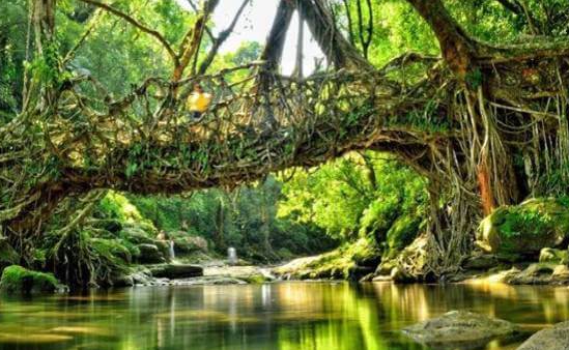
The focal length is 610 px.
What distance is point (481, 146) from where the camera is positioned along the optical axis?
8.16 metres

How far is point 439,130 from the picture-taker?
27.5ft

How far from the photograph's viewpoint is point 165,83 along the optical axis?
27.6ft

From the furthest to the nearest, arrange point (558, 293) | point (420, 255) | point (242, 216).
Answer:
point (242, 216) > point (420, 255) > point (558, 293)

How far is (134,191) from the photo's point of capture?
361 inches

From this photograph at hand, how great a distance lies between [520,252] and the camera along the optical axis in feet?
27.7

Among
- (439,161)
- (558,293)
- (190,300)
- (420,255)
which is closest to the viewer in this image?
(558,293)

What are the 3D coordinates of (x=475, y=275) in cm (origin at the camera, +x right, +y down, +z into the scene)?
(294, 156, 951)

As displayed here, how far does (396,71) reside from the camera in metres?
8.77

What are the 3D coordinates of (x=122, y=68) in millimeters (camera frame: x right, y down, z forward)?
(-6837, -4492, 25730)

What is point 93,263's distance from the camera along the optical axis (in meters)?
11.8

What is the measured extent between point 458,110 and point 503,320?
190 inches

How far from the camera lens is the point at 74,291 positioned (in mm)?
9599

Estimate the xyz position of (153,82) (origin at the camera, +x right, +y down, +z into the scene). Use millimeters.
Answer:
(-1793, -1273, 8360)

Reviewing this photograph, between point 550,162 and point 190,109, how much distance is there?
16.3 feet

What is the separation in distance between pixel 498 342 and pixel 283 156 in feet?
17.7

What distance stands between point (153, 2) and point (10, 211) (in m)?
6.54

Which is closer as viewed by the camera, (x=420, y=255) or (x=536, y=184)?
(x=536, y=184)

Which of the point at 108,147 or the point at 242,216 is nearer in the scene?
the point at 108,147

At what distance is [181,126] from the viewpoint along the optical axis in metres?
8.54

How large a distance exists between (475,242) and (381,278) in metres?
3.48

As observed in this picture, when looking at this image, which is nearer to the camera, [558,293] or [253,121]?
[558,293]

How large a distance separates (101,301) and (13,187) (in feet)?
10.3
